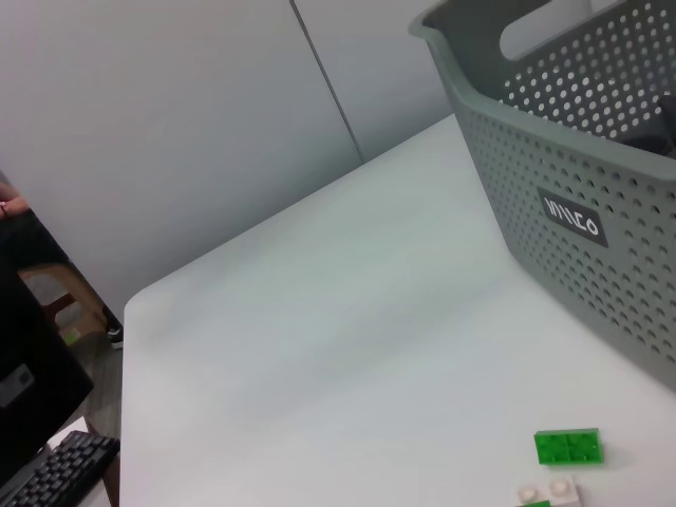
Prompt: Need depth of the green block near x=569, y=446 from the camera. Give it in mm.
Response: 338 mm.

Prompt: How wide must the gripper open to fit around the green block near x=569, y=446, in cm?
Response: 1.7 cm.

